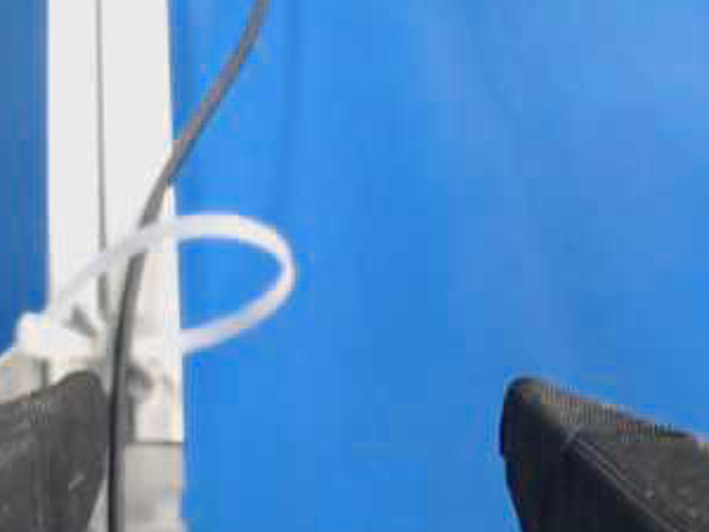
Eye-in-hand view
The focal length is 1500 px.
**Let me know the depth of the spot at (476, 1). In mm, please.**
Approximately 435 millimeters

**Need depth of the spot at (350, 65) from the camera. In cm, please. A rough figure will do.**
Approximately 41 centimeters

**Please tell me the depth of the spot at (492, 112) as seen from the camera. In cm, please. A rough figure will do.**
Approximately 41 centimeters

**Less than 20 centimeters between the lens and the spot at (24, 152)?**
No

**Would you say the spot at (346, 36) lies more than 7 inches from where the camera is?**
Yes

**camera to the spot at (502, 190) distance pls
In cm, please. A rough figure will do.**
Approximately 40 centimeters

